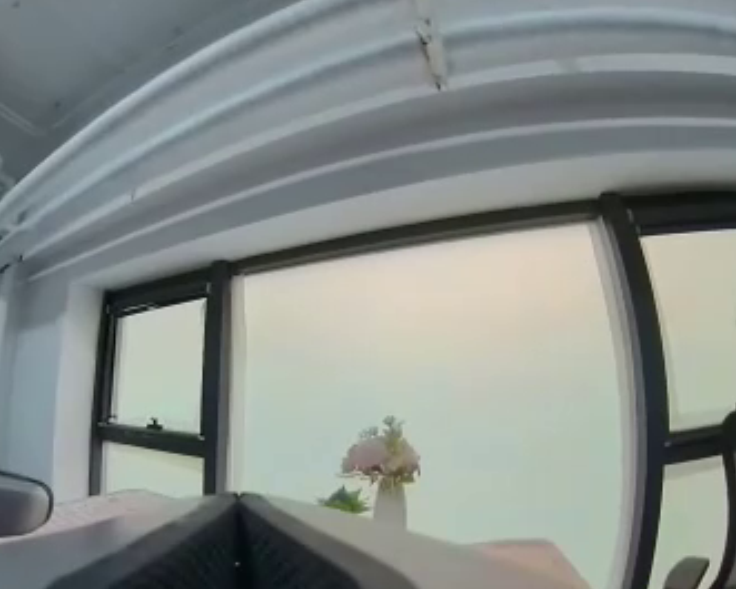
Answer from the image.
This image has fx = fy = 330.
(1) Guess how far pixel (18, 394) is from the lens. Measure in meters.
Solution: 1.314 meters
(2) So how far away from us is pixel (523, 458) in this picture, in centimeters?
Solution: 117.7 centimeters
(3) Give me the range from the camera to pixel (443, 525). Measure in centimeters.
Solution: 114.5 centimeters
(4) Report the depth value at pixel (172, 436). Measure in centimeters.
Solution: 138.1 centimeters
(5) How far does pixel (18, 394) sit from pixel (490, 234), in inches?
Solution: 111.6 inches
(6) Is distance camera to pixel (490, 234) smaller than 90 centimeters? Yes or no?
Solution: No
